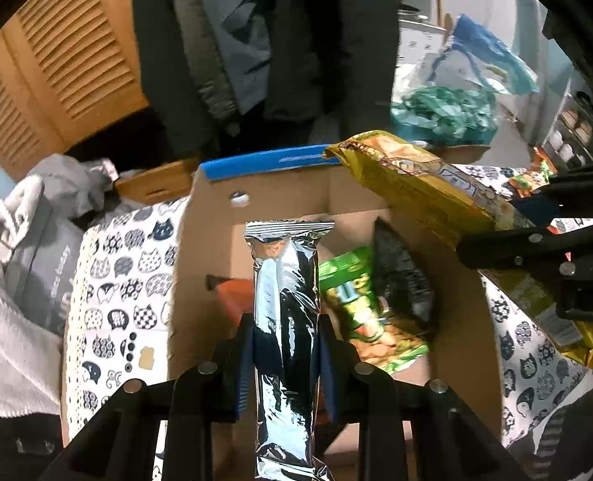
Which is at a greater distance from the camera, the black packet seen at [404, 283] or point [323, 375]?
the black packet seen at [404, 283]
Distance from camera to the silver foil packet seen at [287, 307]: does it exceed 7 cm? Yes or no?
yes
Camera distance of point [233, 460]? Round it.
~17 cm
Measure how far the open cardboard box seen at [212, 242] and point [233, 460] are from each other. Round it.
~23 cm
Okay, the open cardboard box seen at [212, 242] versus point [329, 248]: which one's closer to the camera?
the open cardboard box seen at [212, 242]
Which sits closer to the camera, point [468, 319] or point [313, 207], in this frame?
point [468, 319]
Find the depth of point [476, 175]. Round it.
~33 cm
